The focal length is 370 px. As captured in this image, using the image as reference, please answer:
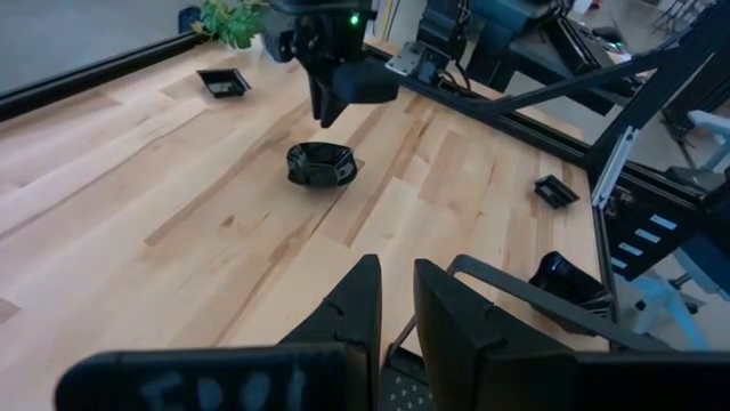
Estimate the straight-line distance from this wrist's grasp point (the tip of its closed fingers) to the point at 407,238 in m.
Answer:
0.348

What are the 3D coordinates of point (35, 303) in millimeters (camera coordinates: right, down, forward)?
(-266, 76, 293)

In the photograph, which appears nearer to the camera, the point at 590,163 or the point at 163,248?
the point at 163,248

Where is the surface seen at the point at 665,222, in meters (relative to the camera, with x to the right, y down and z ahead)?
(0.575, 0.026, 0.707)

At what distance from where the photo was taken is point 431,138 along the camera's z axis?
63.1 cm

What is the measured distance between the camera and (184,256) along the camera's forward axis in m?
0.356

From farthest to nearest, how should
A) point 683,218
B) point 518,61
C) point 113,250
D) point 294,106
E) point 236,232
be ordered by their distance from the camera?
1. point 518,61
2. point 683,218
3. point 294,106
4. point 236,232
5. point 113,250

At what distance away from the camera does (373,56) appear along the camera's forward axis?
77.7 centimetres

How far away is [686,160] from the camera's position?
3.179 meters

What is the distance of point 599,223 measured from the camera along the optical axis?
59.7 centimetres

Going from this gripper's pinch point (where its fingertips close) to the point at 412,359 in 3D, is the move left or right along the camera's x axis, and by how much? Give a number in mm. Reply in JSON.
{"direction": "right", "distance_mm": 31}

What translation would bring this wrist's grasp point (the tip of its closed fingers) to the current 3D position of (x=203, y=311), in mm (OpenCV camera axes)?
(-156, 71, 216)

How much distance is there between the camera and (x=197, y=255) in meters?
0.361

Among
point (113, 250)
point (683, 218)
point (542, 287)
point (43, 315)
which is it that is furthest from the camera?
point (683, 218)

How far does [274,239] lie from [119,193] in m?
0.168

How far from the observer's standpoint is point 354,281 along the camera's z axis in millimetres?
87

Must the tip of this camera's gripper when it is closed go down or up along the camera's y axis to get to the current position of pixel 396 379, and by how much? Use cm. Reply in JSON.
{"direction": "down", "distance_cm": 13.3}

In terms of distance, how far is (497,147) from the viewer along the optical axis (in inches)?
26.44

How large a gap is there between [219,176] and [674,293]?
1942mm

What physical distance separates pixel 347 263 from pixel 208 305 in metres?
0.145

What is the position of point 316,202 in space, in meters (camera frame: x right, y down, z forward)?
(-0.064, -0.007, 0.455)

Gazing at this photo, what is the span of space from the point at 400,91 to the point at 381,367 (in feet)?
1.774

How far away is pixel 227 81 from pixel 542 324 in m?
0.549

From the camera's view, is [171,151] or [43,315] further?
[171,151]

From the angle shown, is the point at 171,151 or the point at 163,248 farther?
the point at 171,151

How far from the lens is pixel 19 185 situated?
0.359 m

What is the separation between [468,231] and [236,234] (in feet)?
0.961
